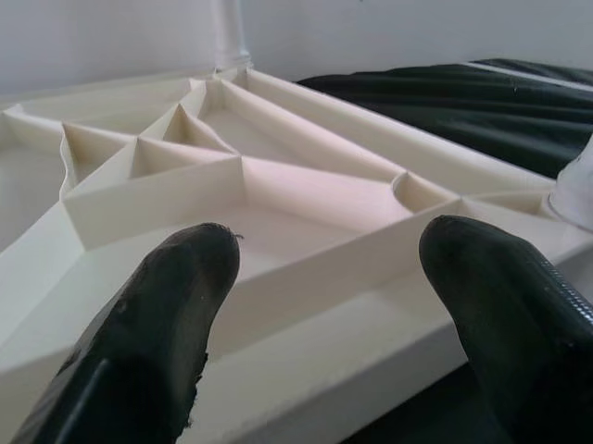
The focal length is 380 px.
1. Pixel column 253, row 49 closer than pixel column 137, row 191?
No
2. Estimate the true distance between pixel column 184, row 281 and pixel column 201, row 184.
~7.2 in
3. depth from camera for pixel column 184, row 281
~2.8 in
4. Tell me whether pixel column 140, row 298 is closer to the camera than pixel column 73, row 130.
Yes
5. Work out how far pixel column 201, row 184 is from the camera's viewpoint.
~9.7 in
